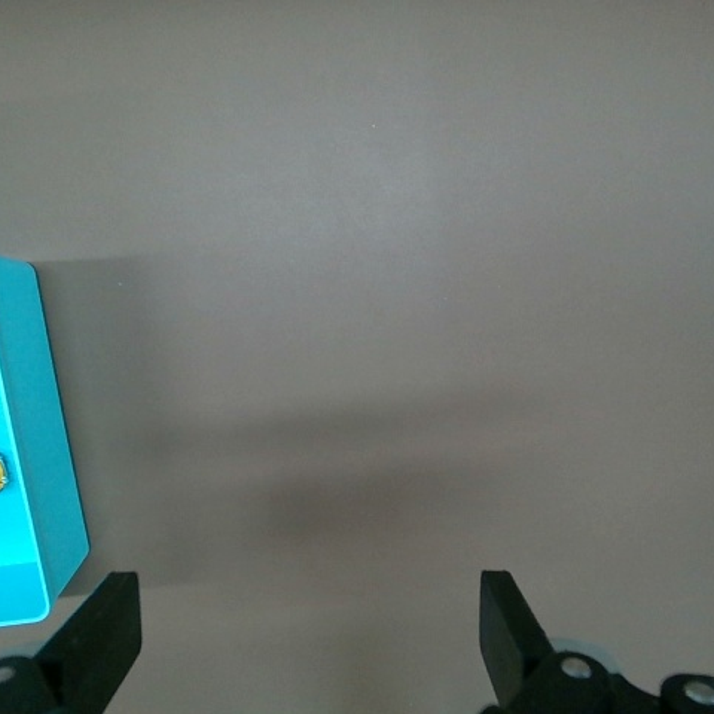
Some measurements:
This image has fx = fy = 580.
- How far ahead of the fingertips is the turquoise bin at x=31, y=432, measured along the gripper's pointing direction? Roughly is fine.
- 33 cm
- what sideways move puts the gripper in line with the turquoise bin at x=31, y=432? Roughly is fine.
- Left 26 cm
